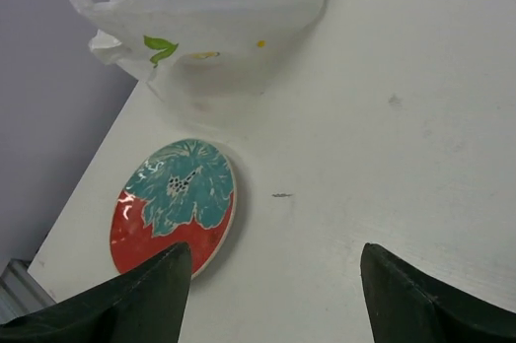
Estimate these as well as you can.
The correct sideways move for the gripper to line up with the green leaf seen at <156, 44> is to the left.
As seen in the photo, from the plastic bag seen at <204, 13> the gripper is off to the right.
